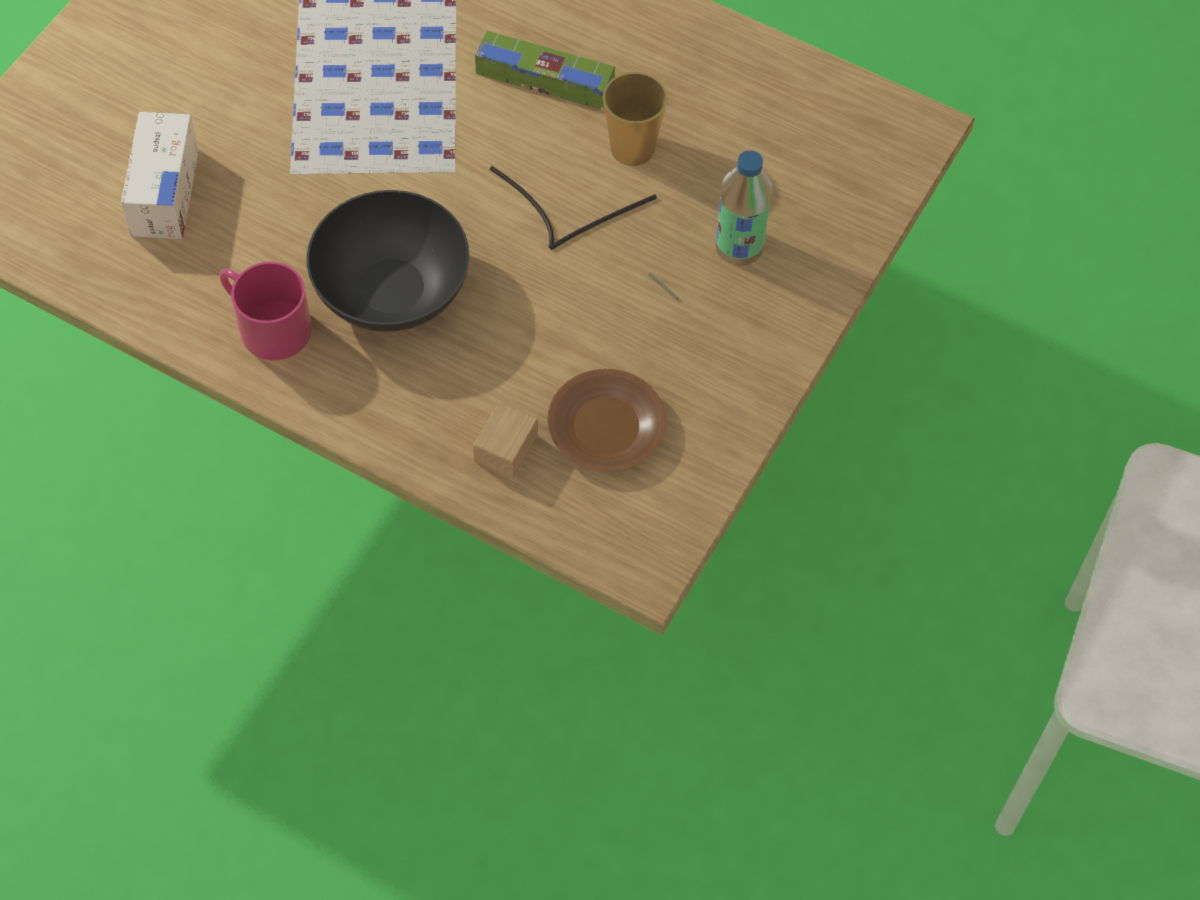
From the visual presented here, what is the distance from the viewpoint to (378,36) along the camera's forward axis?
2859 mm

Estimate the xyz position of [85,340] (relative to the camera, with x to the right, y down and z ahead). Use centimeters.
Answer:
(-82.8, -17.6, 346.5)

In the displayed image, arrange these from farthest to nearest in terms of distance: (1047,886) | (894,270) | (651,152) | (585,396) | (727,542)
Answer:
(894,270) → (727,542) → (1047,886) → (651,152) → (585,396)

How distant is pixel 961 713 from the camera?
317.6cm

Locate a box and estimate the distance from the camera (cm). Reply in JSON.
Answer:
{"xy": [543, 69], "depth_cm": 278.7}

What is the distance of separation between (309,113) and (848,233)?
714mm

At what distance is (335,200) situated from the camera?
272.8cm

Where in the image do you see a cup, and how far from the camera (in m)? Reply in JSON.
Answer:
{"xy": [634, 116], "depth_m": 2.764}

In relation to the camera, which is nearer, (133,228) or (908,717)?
(133,228)

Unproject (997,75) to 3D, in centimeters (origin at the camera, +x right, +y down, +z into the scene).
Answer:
(69.4, -65.4, 376.3)

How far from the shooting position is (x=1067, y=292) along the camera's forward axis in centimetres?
354.3

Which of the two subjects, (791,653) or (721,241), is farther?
(791,653)

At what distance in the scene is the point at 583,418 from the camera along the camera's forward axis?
8.444ft

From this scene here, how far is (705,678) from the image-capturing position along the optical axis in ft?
10.486

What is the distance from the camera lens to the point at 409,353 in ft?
8.592

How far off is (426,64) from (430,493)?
0.641 metres

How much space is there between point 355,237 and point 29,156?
448 millimetres

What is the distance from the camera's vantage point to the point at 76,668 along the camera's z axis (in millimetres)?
3187

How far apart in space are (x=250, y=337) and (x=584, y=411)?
16.12 inches
